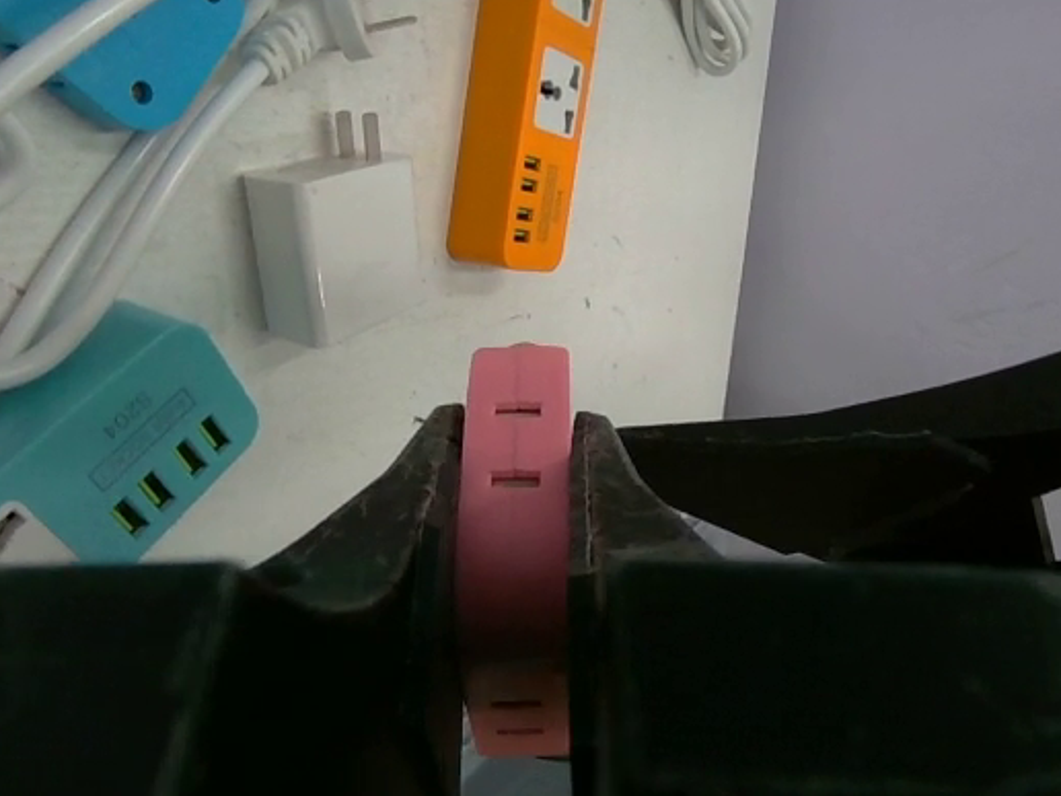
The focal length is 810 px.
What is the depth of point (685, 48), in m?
0.52
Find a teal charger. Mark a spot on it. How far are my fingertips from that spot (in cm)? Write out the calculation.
Where the fingertips would meet: pixel (529, 430), depth ~ 14.9 cm
Teal charger: pixel (87, 459), depth ~ 20.2 cm
Ahead = object depth - fingertip depth = 20.2 - 14.9 = 5.3 cm
Right of the fingertips ~ -11.3 cm
Down from the fingertips ~ 1.4 cm
Distance = sqrt(ahead**2 + right**2 + down**2) = sqrt(5.3**2 + (-11.3)**2 + 1.4**2) = 12.6 cm
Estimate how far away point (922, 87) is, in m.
0.65
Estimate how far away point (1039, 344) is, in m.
0.65
